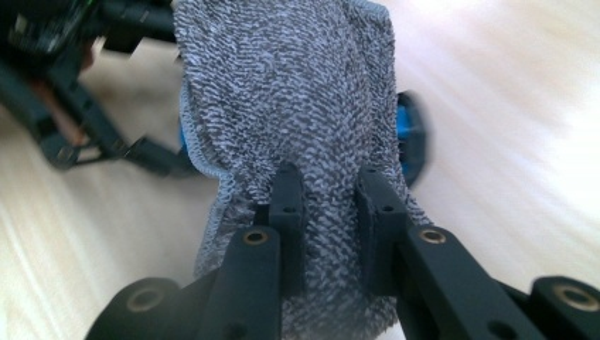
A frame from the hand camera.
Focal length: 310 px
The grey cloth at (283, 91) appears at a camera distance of 9.6 cm.
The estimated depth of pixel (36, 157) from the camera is 20.1 cm.
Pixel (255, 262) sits 5.9 cm from the camera.
